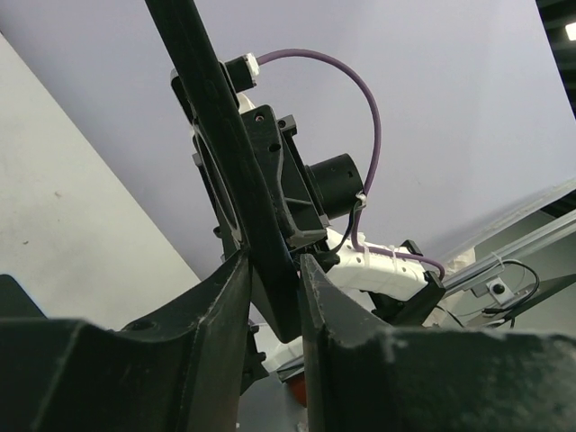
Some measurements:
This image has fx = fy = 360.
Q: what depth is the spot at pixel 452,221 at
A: 86.4 centimeters
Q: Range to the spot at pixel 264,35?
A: 71.2 centimeters
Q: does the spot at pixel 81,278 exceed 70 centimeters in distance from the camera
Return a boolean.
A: false
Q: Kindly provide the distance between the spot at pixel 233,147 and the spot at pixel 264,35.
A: 68.7 centimeters
